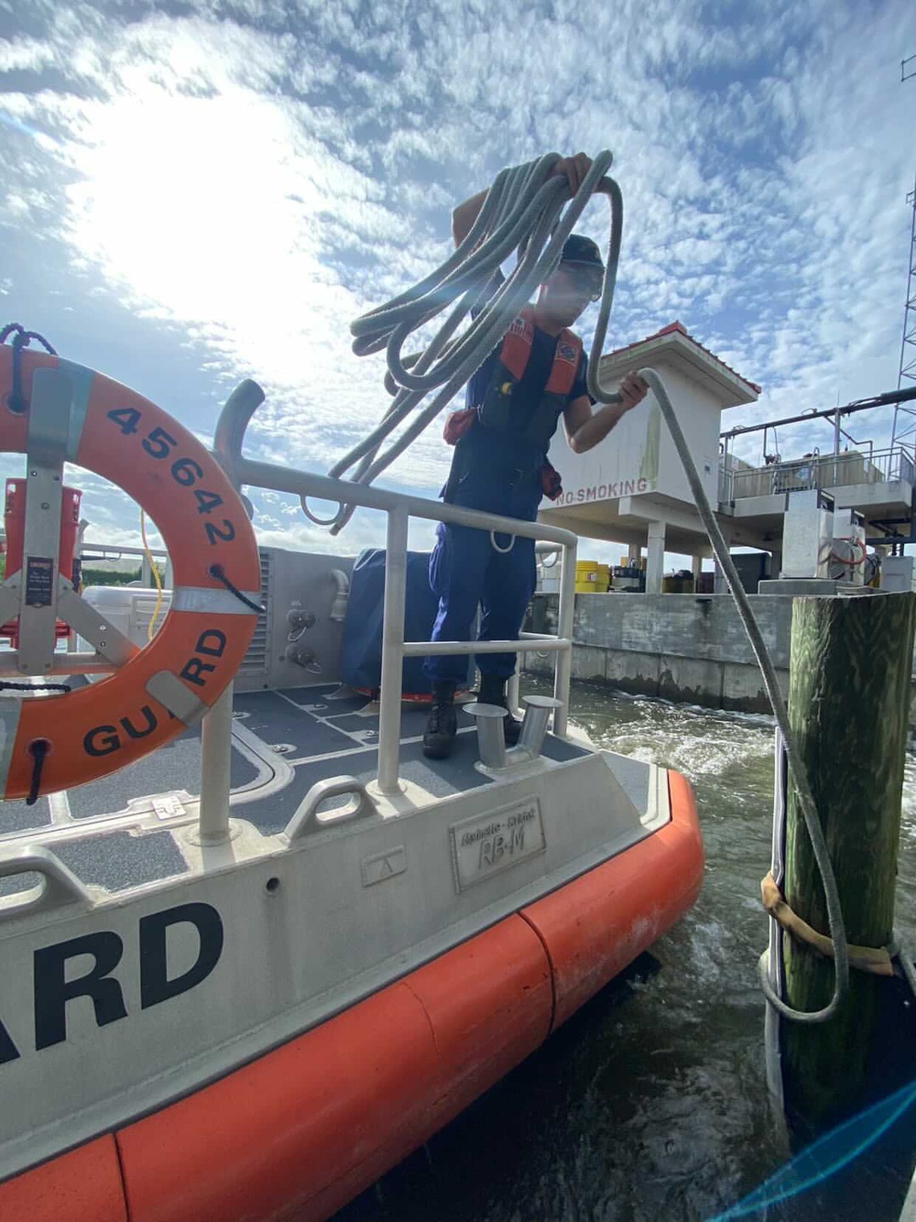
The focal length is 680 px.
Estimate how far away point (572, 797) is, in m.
2.02
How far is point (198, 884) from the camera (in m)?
1.31
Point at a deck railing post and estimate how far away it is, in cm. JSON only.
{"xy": [394, 648], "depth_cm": 169.4}
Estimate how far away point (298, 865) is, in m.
1.42
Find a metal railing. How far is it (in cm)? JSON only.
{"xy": [391, 601], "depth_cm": 169.2}
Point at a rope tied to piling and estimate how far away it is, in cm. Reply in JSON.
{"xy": [820, 940], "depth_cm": 169.2}
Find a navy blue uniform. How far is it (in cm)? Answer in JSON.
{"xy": [505, 495], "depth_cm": 223.3}
